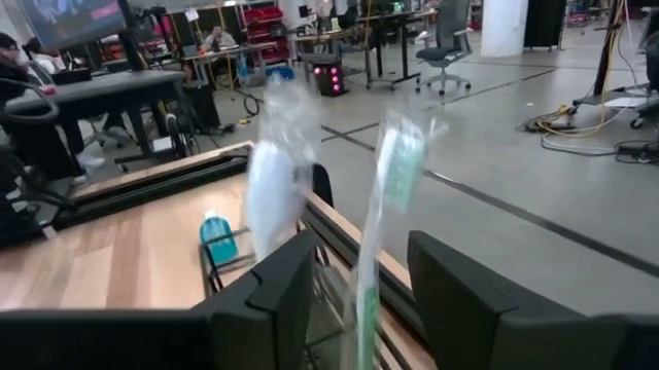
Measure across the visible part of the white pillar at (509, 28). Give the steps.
Real size ≈ 58.0 cm
Opposite edges: (483, 27), (524, 29)
Apparent size = √((524 - 483)² + (29 - 27)²) = 41 px
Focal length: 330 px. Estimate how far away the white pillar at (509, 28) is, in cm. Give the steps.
Distance = focal length × real size / apparent size = 330 × 58.0 / 41 = 466.8 cm
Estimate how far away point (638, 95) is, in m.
2.68
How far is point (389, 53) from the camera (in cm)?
537.3
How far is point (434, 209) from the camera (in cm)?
195.2
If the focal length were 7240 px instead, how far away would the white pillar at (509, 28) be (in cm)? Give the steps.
Distance = focal length × real size / apparent size = 7240 × 58.0 / 41 = 10242.0 cm
